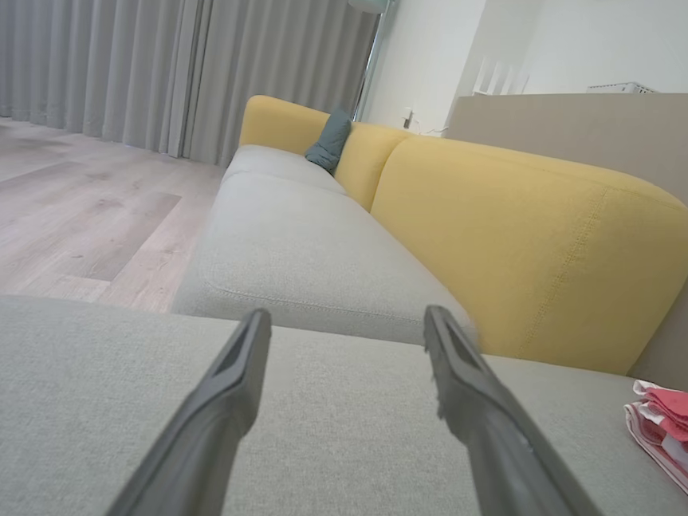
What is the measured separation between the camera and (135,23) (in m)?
3.112

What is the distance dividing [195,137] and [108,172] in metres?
1.248

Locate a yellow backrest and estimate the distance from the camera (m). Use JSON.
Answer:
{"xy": [528, 244], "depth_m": 0.741}

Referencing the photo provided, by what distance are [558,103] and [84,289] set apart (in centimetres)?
149.8

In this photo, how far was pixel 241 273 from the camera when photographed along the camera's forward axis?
0.650 m

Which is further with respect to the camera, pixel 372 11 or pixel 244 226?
pixel 372 11

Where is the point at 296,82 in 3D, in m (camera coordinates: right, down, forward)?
(-0.419, -1.534, 3.518)

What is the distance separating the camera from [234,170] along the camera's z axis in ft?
5.647

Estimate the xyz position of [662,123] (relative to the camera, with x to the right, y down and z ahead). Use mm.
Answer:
(710, -301, 864)

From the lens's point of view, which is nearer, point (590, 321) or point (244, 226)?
point (590, 321)

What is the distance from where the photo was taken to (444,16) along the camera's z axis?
7.090ft

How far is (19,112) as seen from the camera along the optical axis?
313.6 cm

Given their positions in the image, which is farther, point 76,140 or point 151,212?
point 76,140

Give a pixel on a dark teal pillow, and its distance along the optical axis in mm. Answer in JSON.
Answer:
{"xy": [329, 141], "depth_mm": 2444}

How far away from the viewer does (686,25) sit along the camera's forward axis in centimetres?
112.9

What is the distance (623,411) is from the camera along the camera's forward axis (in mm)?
472

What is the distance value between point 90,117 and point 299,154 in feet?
6.255

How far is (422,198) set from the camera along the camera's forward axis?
4.088 ft

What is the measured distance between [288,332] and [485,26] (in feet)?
6.081
